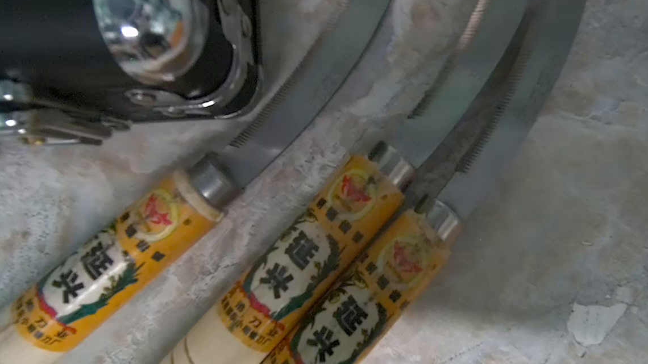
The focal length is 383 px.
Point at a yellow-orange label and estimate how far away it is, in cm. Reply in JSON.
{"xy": [97, 282], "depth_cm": 11.9}
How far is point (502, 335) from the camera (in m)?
0.136
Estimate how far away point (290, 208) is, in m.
0.137
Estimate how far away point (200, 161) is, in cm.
12.3
